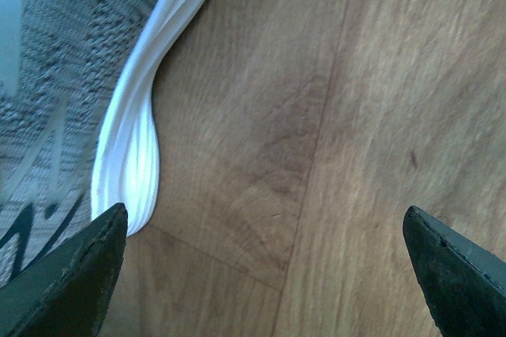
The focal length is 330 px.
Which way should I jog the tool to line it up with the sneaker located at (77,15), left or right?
Confirmed: left.
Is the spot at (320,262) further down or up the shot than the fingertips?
In the shot, the spot at (320,262) appears further down.
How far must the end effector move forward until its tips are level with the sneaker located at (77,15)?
4 centimetres ahead.
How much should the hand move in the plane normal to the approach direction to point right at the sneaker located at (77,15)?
Move 6 centimetres left and 5 centimetres up.
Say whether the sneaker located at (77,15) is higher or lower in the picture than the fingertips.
The sneaker located at (77,15) is higher in the picture.
